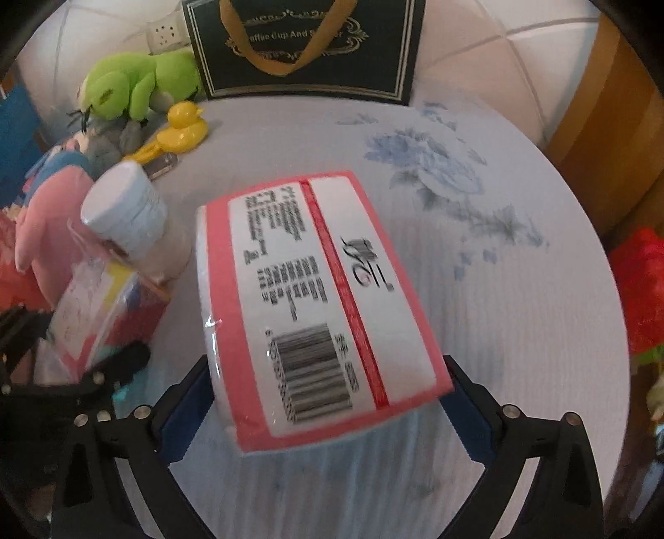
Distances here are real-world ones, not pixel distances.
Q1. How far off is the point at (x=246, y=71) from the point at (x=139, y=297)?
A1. The 3D distance between the point at (x=139, y=297) and the point at (x=246, y=71) comes to 28.7 centimeters.

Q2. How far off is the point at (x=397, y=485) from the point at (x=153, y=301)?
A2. The 3D distance between the point at (x=153, y=301) and the point at (x=397, y=485) comes to 17.1 centimeters.

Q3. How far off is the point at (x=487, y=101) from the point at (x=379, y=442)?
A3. The 3D distance between the point at (x=379, y=442) and the point at (x=487, y=101) comes to 48.1 centimeters.

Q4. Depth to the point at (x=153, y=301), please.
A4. From the lens, the point at (x=153, y=301) is about 12.6 centimeters away.

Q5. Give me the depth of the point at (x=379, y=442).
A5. The camera depth at the point at (x=379, y=442) is 11.1 centimeters.

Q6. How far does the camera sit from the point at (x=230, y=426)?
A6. In camera coordinates, the point at (x=230, y=426) has a depth of 7.1 centimeters.

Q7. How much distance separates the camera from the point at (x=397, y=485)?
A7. Along the camera's viewing axis, the point at (x=397, y=485) is 10.0 centimeters out.

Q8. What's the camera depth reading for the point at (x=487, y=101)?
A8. The camera's distance to the point at (x=487, y=101) comes out to 28.0 centimeters.

